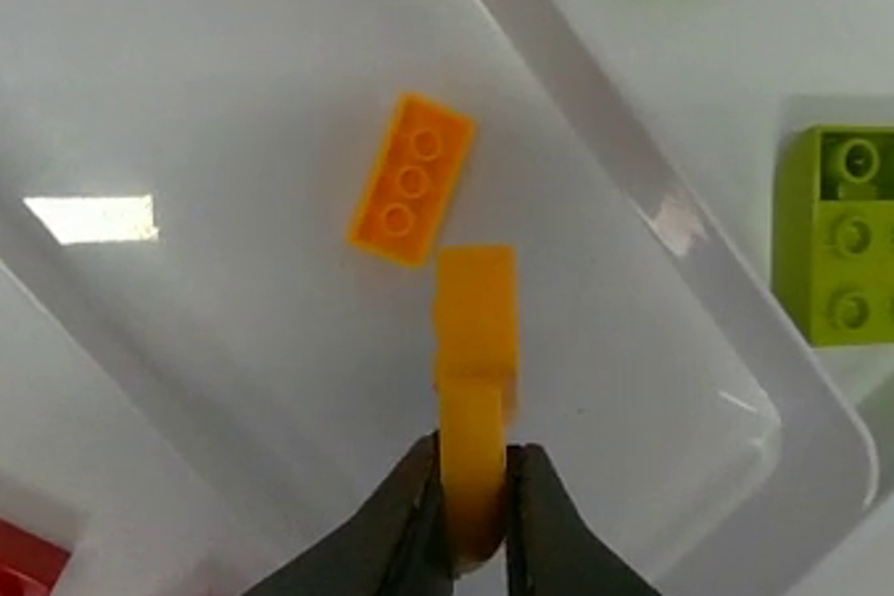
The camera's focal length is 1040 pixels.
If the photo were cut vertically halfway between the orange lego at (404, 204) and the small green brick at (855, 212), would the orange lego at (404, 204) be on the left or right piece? Left.
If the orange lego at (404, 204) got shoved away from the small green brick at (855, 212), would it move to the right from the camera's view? No.
